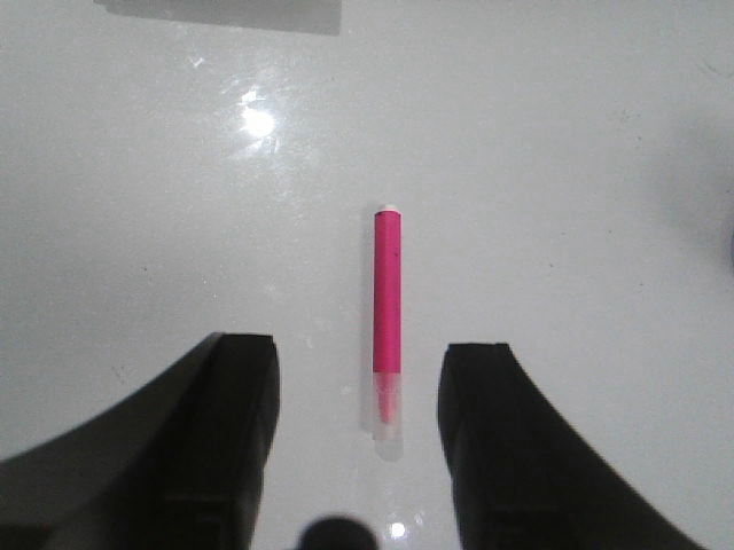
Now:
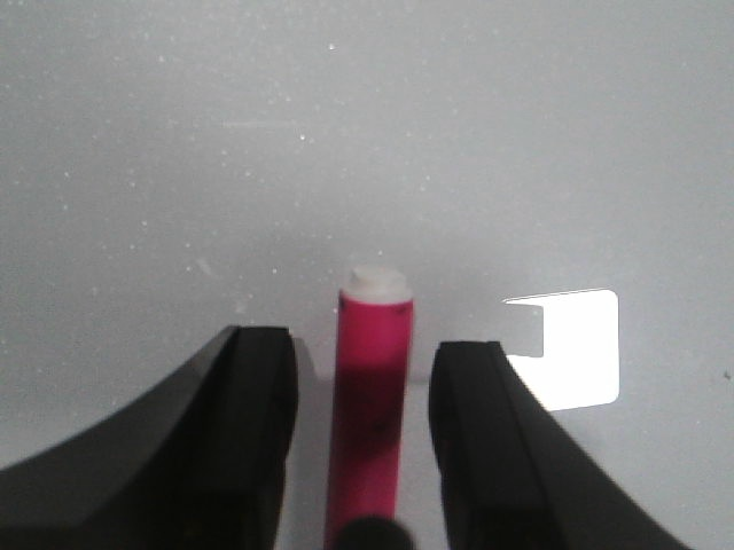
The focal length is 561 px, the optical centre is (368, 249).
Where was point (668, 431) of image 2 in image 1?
[531, 293]
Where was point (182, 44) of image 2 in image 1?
[353, 149]
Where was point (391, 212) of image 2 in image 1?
[420, 203]
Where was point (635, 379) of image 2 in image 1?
[515, 271]
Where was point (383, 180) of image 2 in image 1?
[417, 193]
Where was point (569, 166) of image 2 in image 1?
[482, 191]
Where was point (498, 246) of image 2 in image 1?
[459, 217]
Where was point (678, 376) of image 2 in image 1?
[532, 270]
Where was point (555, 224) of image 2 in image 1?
[479, 211]
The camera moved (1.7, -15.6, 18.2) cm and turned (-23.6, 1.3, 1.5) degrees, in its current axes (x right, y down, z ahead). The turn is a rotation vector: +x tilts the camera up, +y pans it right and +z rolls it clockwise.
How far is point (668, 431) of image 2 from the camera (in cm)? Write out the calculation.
Same point in image 1: (531, 293)
Lens distortion: small
Corrected for the turn = (531, 293) rotated by (23.6, -1.3, -1.5) degrees = (524, 51)
Disparity in y = 51 - 431 = -380 px
Pixels from centre = 51 - 249 = -198 px
Depth = (focal length · move down - pixels from centre · move ahead) / disparity = (561 · (-15.6) - (-198) · 18.2) / (-380) = (-8751.6 - (-3603.6)) / (-380) = -5148 / (-380) = 13.5 cm
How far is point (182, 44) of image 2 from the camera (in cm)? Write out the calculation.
Same point in image 1: (353, 149)
Lens distortion: small
Corrected for the turn = (353, 149) rotated by (23.6, -1.3, -1.5) degrees = (330, -125)
Disparity in y = -125 - 44 = -169 px
Pixels from centre = -125 - 249 = -374 px
Depth = (focal length · move down - pixels from centre · move ahead) / disparity = (561 · (-15.6) - (-374) · 18.2) / (-169) = (-8751.6 - (-6806.8)) / (-169) = -1944.8 / (-169) = 11.5 cm
